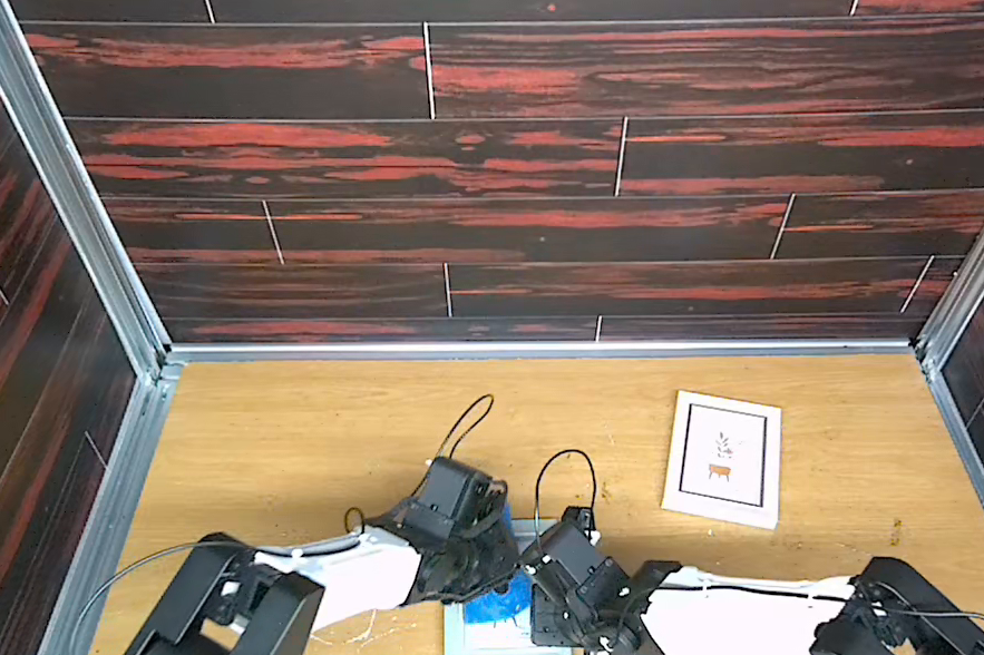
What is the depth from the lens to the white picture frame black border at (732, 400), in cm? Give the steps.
Real span ≈ 14.5 cm
Opposite edges: (679, 389), (785, 410)
Apparent span = √((785 - 679)² + (410 - 389)²) = 108 px
Focal length ≈ 820 px
Distance = focal length · real span / apparent span = 820 · 14.5 / 108 = 110.1 cm
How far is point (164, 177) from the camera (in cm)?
101.8
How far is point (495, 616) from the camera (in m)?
0.929
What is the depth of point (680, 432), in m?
1.117
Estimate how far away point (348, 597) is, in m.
0.618
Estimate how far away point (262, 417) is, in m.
1.158
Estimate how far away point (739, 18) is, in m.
0.873
